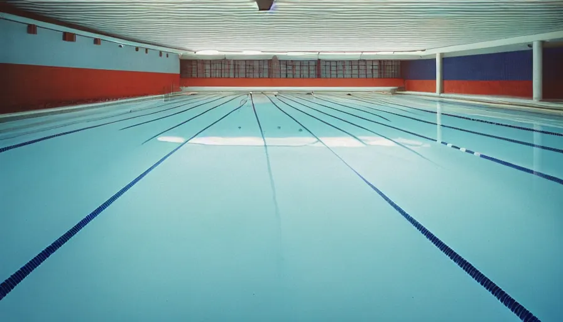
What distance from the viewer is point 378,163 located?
16.4ft

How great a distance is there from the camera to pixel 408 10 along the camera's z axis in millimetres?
9695

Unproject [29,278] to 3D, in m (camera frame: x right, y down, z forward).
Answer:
(-1.24, 0.58, 2.20)

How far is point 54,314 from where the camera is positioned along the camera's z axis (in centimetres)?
183

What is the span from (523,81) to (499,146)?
11.4 m

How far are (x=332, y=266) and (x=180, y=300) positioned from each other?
2.57 feet

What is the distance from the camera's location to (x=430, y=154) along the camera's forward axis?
18.3 feet

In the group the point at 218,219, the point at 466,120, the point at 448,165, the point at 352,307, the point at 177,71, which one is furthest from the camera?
the point at 177,71

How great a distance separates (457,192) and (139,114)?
936 centimetres

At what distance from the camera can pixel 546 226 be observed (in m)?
2.87

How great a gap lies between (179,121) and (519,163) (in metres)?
7.00

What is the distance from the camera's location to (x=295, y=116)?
36.8ft

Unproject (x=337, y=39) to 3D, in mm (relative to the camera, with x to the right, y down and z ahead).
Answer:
(1963, -4271, 15742)

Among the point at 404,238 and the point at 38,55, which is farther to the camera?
the point at 38,55

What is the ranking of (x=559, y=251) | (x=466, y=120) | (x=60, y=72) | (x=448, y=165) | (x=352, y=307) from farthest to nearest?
(x=60, y=72) > (x=466, y=120) > (x=448, y=165) > (x=559, y=251) > (x=352, y=307)

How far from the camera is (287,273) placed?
86.9 inches

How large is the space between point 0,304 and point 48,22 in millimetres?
11015

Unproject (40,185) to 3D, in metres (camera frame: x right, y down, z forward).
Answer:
(-2.15, 0.22, 3.97)

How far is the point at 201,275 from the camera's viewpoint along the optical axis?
2.18m

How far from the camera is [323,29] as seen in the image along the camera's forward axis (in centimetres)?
1284

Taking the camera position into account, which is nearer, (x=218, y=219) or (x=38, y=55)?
(x=218, y=219)

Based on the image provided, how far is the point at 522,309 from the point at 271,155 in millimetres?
3901

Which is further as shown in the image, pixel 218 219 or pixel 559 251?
pixel 218 219
